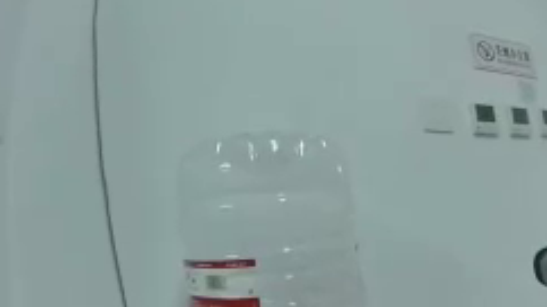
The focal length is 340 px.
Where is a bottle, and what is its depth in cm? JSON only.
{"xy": [274, 285], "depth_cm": 36.7}
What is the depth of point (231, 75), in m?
0.700
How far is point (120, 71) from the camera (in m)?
0.635
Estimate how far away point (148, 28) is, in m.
0.656
